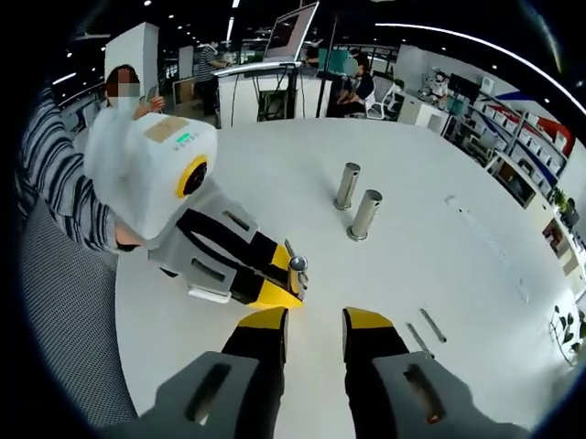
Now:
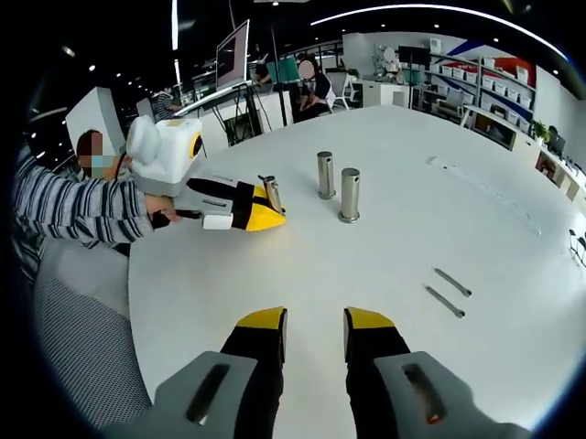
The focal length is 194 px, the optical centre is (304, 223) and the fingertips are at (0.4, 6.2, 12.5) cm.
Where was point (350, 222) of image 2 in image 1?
[356, 240]
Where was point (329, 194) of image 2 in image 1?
[344, 205]
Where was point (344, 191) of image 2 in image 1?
[361, 210]
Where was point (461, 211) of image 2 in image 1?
[461, 260]
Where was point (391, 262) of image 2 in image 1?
[383, 291]
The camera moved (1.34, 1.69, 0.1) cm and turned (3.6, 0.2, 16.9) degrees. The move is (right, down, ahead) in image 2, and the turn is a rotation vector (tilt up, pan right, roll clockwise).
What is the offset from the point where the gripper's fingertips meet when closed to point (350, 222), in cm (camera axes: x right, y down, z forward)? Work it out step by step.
In image 1: (356, 240)
Lens distortion: small
With the camera's turn undone = (356, 240) rotated by (-3.6, -0.2, -16.9) degrees = (360, 236)
Parallax in y = 236 − 222 = 14 px
Pixels from centre = 236 − 223 = 13 px
Depth = (focal length × move down − pixels from centre × move ahead) ÷ parallax = (194 × 1.69 − 13 × 0.1) ÷ 14 = (327.86 − 1.3) ÷ 14 = 326.56 ÷ 14 = 23.3 cm
Right of the camera = (x − centre x) × depth ÷ focal length = (350 − 304) × 23.3 ÷ 194 = 5.5 cm
Down from the camera = (y − centre y) × depth ÷ focal length = (222 − 223) × 23.3 ÷ 194 = -0.1 cm
Offset = (right, down, depth) − fingertips = (5.5, -0.1, 23.3) − (0.4, 6.2, 12.5) = (5.1, -6.3, 10.8) cm
If I closed now, would that point be between the fingertips? no
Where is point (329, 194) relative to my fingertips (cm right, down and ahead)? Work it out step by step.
In image 1: (344, 205)
Lens distortion: small
With the camera's turn undone = (344, 205) rotated by (-3.6, -0.2, -16.9) degrees = (338, 206)
Parallax in y = 206 − 194 = 12 px
Pixels from centre = 206 − 223 = -17 px
Depth = (focal length × move down − pixels from centre × move ahead) ÷ parallax = (194 × 1.69 − (-17) × 0.1) ÷ 12 = (327.86 − (-1.7)) ÷ 12 = 329.56 ÷ 12 = 27.5 cm
Right of the camera = (x − centre x) × depth ÷ focal length = (329 − 304) × 27.5 ÷ 194 = 3.5 cm
Down from the camera = (y − centre y) × depth ÷ focal length = (194 − 223) × 27.5 ÷ 194 = -4.1 cm
Offset = (right, down, depth) − fingertips = (3.5, -4.1, 27.5) − (0.4, 6.2, 12.5) = (3.1, -10.3, 15.0) cm
If I closed now, would that point be between the fingertips? no
